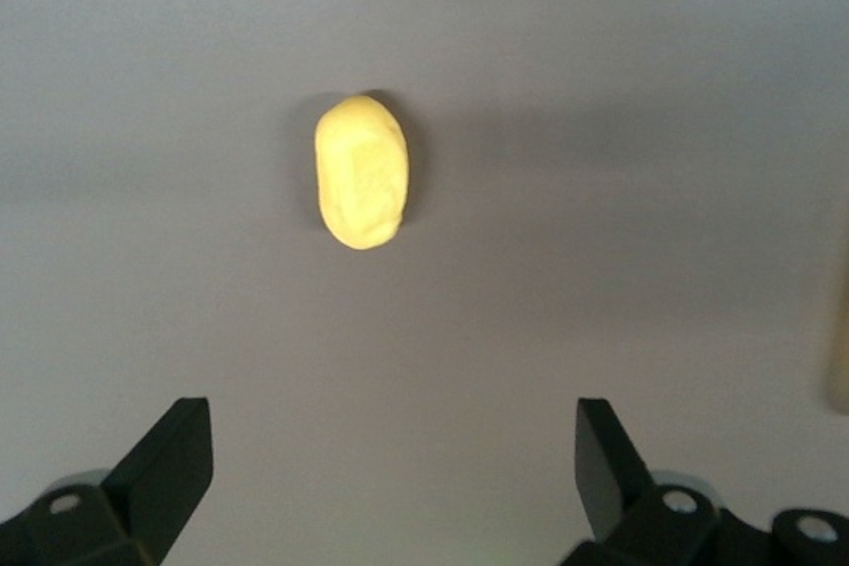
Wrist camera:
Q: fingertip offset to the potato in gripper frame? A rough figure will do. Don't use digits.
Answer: left: thirty millimetres, up: sixty-six millimetres and forward: one hundred eighty millimetres
